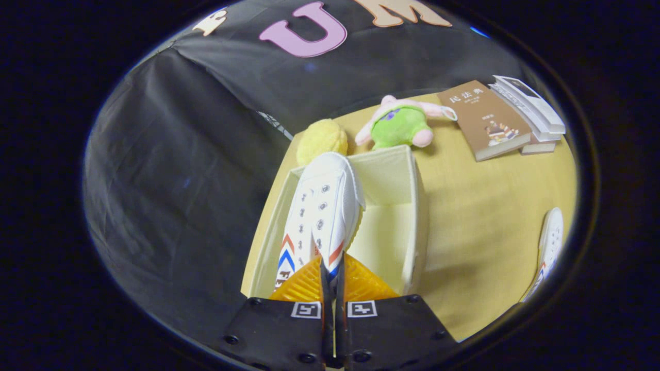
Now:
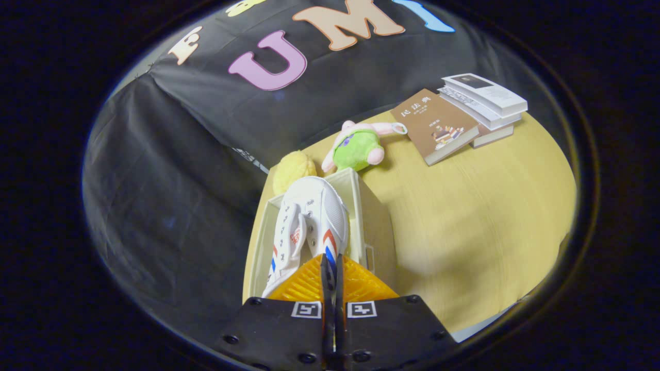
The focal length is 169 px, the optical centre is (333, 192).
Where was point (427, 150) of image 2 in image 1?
[479, 144]
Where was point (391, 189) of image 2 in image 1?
[433, 178]
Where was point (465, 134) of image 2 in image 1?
[519, 137]
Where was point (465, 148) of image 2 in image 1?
[514, 152]
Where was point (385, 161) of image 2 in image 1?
[431, 145]
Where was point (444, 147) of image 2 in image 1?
[497, 145]
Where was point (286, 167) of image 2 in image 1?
[314, 135]
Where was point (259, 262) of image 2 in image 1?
[269, 244]
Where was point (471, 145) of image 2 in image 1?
[520, 151]
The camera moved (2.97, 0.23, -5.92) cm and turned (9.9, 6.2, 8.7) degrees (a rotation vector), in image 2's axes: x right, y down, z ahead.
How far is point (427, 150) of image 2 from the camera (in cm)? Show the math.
In image 1: (479, 144)
Lens distortion: too large to triangulate
Depth ≈ 33.9 cm
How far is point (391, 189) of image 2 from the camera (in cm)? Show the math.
In image 1: (433, 178)
Lens distortion: too large to triangulate
Depth ≈ 39.1 cm
